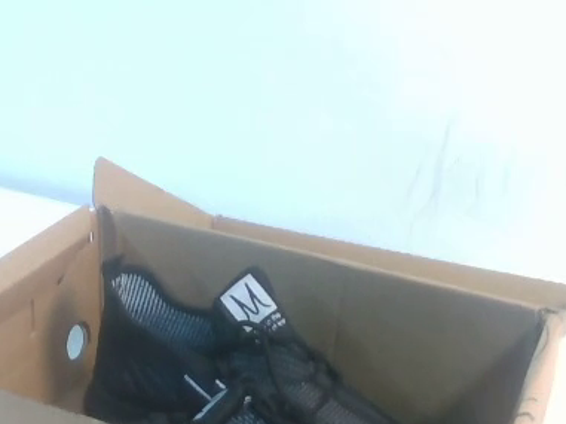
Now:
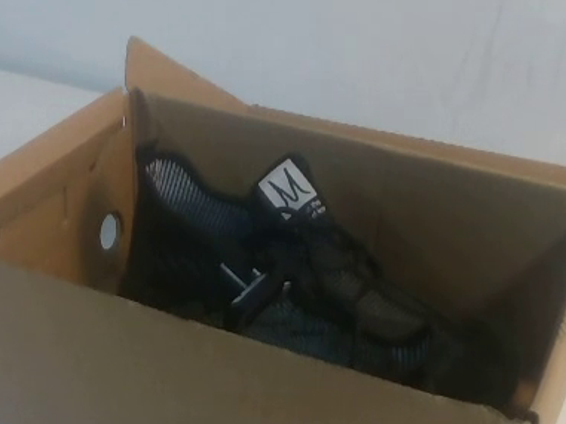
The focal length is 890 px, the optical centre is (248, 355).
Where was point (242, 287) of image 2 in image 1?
[205, 400]
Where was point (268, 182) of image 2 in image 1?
[229, 296]
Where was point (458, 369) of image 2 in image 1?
out of view
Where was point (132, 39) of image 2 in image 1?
[100, 160]
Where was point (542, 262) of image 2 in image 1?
[494, 371]
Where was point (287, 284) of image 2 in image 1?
[248, 399]
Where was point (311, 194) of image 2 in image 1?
[271, 307]
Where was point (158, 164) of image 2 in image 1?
[123, 278]
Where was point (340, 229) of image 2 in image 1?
[300, 341]
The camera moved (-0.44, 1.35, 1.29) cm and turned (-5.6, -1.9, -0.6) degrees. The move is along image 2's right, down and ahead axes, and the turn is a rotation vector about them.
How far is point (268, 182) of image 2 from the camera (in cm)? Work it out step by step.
Match in image 1: (229, 296)
Lens distortion: small
With the camera's turn undone = (229, 296) rotated by (5.6, 1.9, 0.6) degrees = (260, 208)
Parallax in y = 208 - 182 = 26 px
Pixels from centre = 208 - 355 = -147 px
Depth = (focal length * move down - pixels from centre * move ahead) / parallax = (890 * 1.35 - (-147) * 1.29) / 26 = (1201.5 - (-189.63)) / 26 = 1391.13 / 26 = 53.5 cm
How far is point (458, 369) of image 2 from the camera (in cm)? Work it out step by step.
Match in image 1: out of view, so can't triangulate
Depth by eye: about 49.7 cm
